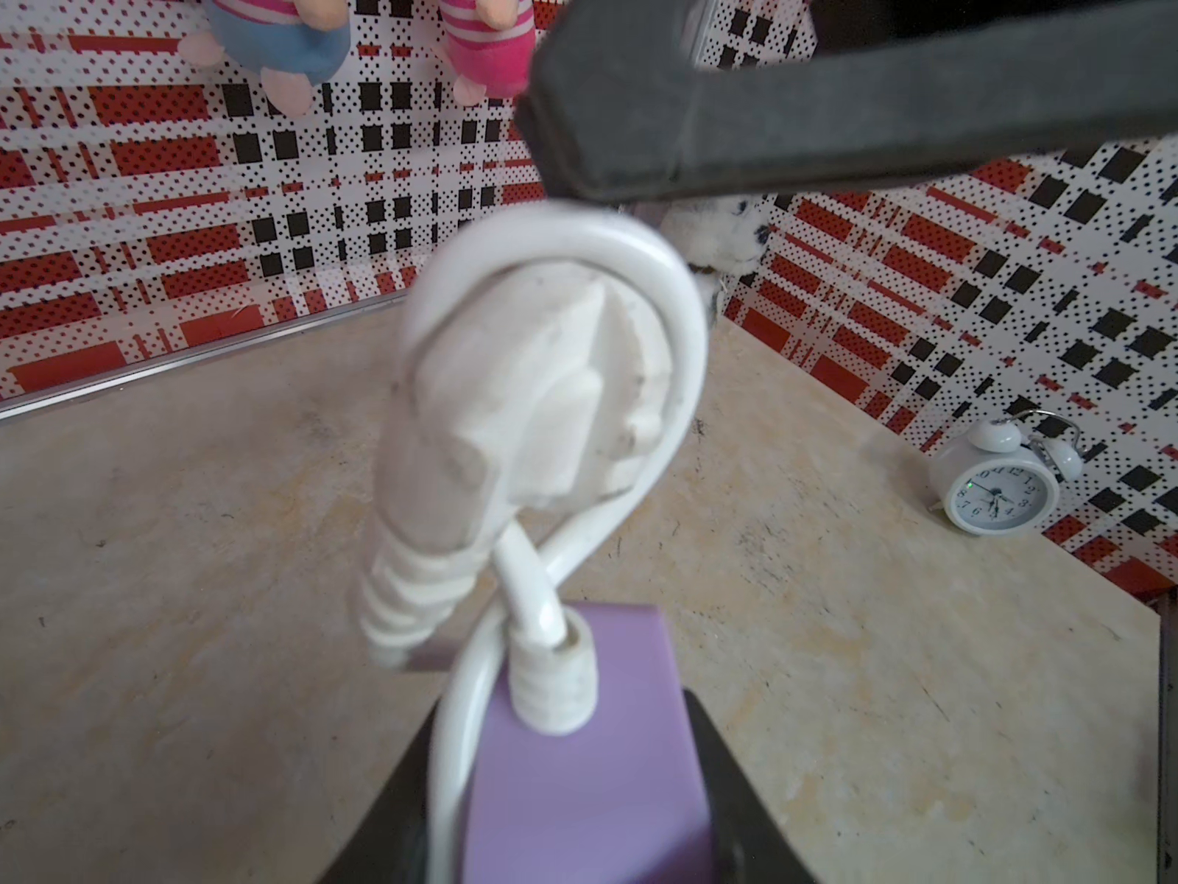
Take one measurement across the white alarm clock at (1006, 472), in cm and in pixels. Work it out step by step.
Actual size: about 10.6 cm
Edges: (996, 419), (1018, 531)
Size in pixels = sqrt((1018 - 996)^2 + (531 - 419)^2) = 114 px
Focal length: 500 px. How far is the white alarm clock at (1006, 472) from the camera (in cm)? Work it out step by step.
Depth = focal length * actual size / size in pixels = 500 * 10.6 / 114 = 46.5 cm
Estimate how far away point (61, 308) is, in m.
0.391
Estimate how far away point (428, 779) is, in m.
0.069
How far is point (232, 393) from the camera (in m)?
0.413
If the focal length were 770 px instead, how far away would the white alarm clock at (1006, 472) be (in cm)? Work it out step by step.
Depth = focal length * actual size / size in pixels = 770 * 10.6 / 114 = 71.6 cm
